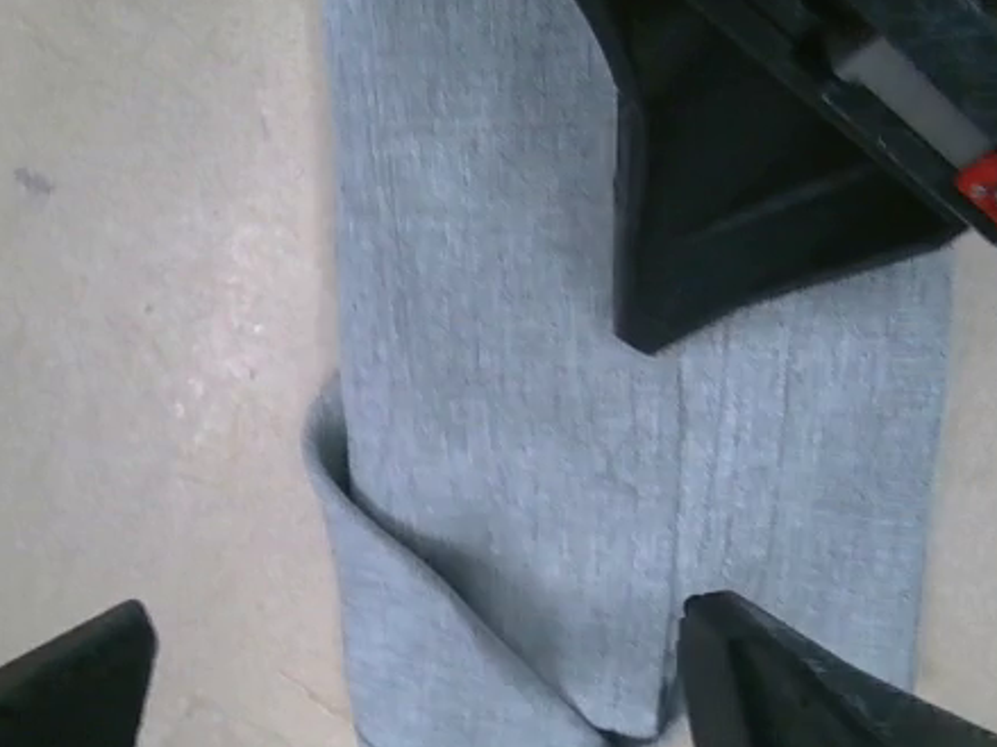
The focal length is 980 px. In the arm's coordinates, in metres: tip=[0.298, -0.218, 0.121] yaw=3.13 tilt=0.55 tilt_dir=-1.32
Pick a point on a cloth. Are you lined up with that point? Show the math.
Cloth: at (564, 480)
Where the gripper would land: (512, 435)
Gap right in the picture ≈ 0.013 m
Gap up in the picture ≈ -0.011 m
Picture right, in the arm's axes = (cos(yaw), sin(yaw)) = (cos(3.13), sin(3.13)) = (-1.000, 0.012)
Picture up, in the arm's axes = (-sin(yaw), cos(yaw)) = (-0.012, -1.000)
Move = gap right · picture right + gap up · picture up = 0.013 · (-1.000, 0.012) + (-0.011) · (-0.012, -1.000) = (-0.013, 0.011) m
Goal = tip + move = (0.298, -0.218) + (-0.013, 0.011) = (0.285, -0.207) m
Length of the move = √((-0.013)² + 0.011²) = 0.017 m
Lined up (within 0.02 m)? 0.017 < 0.02, so yes
